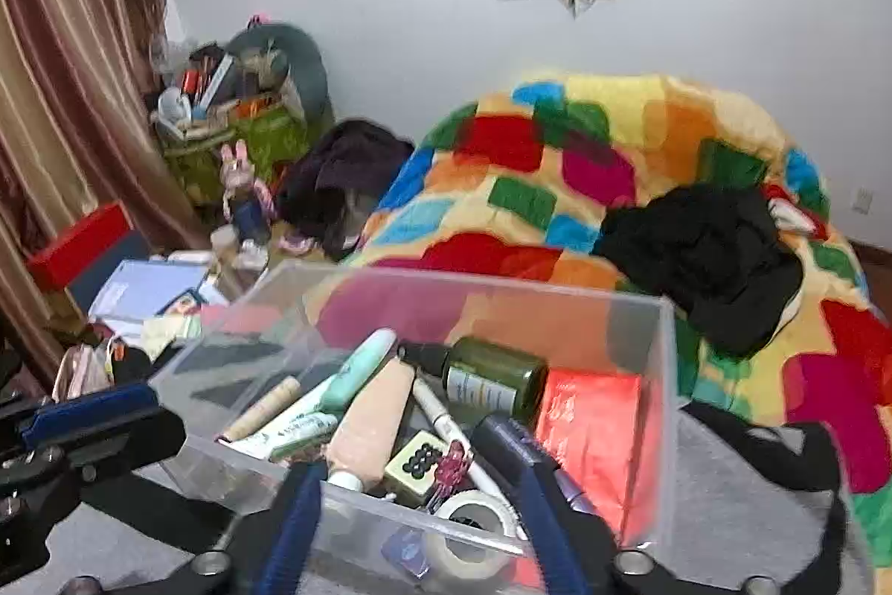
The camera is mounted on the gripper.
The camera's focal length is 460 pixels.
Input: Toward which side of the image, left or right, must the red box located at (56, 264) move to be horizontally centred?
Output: right
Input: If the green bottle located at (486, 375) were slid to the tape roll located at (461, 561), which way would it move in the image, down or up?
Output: down
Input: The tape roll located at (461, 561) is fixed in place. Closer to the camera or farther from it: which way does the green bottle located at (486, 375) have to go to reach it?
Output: closer
